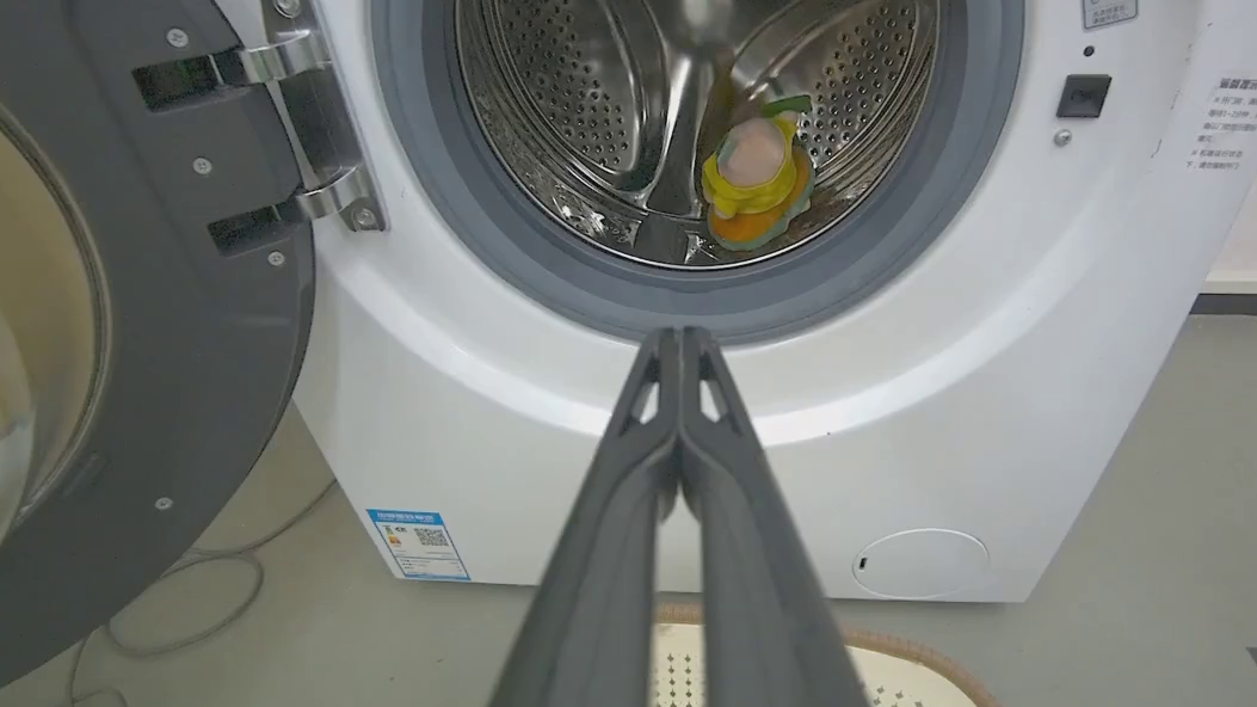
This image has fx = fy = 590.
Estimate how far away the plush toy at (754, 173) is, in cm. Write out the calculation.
Physical size ~ 12.1 cm
Endpoints: (702, 175), (811, 171)
Size in the image = sqrt((811 - 702)**2 + (175 - 171)**2) = 109 px
Distance from the camera = focal length * physical size / size in the image = 590 * 12.1 / 109 = 65.5 cm
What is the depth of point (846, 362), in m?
0.407
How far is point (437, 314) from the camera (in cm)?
40.6
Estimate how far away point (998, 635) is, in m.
0.539
